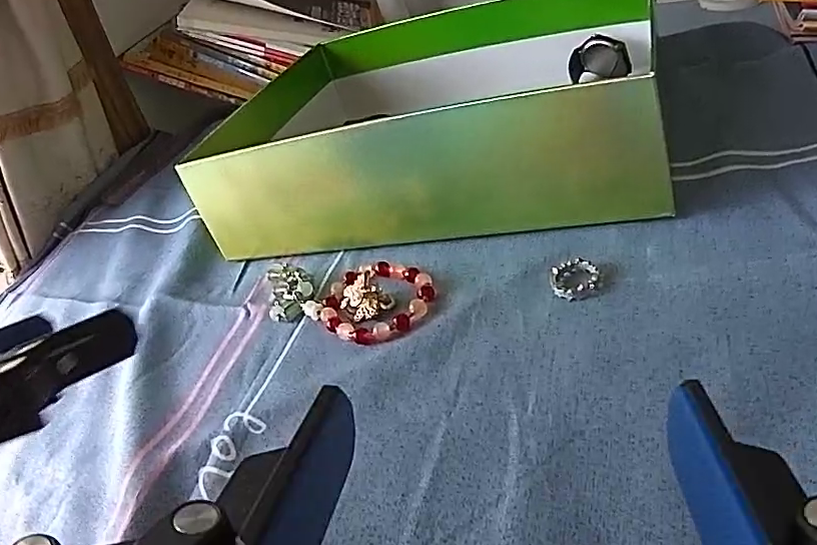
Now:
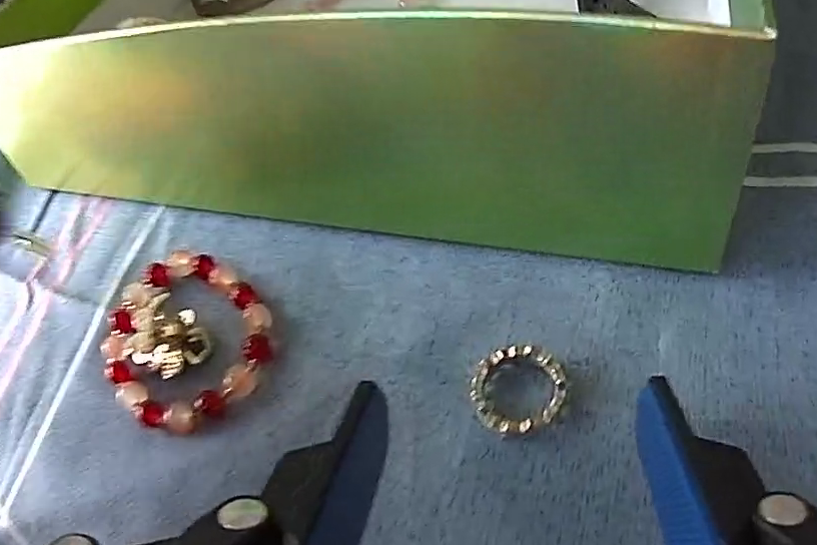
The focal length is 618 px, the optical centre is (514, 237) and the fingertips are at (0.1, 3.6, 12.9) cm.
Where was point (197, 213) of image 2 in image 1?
[368, 249]
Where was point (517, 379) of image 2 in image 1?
[573, 273]
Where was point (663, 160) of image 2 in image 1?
[624, 153]
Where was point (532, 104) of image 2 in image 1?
[554, 136]
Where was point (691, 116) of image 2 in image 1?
[630, 125]
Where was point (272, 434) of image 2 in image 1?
[441, 325]
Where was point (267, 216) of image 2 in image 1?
[416, 241]
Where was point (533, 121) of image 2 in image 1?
[556, 145]
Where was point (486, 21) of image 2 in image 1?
[516, 98]
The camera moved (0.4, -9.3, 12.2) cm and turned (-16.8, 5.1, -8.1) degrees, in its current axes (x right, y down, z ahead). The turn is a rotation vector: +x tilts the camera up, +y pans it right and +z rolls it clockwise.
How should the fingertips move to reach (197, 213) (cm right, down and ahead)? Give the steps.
Same point in image 1: (368, 249)
Lens distortion: large, but it has little effect on this depth
With the camera's turn undone = (368, 249) rotated by (16.8, -5.1, 8.1) degrees = (314, 35)
Shift in y = 35 − 213 = -178 px
Pixels from centre = 35 − 237 = -202 px
Depth = (focal length × move down − pixels from centre × move ahead) / shift = (618 × (-9.3) − (-202) × 12.2) / (-178) = (-5747.4 − (-2464.4)) / (-178) = -3283 / (-178) = 18.4 cm
Right of the camera ≈ -10.4 cm
Down from the camera ≈ -0.8 cm
Offset = (right, down, depth) − fingertips = (-10.4, -0.8, 18.4) − (0.1, 3.6, 12.9) = (-10.5, -4.4, 5.5) cm
Between the fingers? no
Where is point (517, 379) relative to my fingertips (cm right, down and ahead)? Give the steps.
Same point in image 1: (573, 273)
Lens distortion: small
With the camera's turn undone = (573, 273) rotated by (16.8, -5.1, 8.1) degrees = (526, 94)
Shift in y = 94 − 379 = -285 px
Pixels from centre = 94 − 237 = -143 px
Depth = (focal length × move down − pixels from centre × move ahead) / shift = (618 × (-9.3) − (-143) × 12.2) / (-285) = (-5747.4 − (-1744.6)) / (-285) = -4002.8 / (-285) = 14.0 cm
Right of the camera = (x − centre x) × depth / focal length = (517 − 514) × 14.0 / 618 = 0.1 cm
Down from the camera = (y − centre y) × depth / focal length = (379 − 237) × 14.0 / 618 = 3.2 cm
Offset = (right, down, depth) − fingertips = (0.1, 3.2, 14.0) − (0.1, 3.6, 12.9) = (0.0, -0.4, 1.1) cm
Between the fingers? maybe
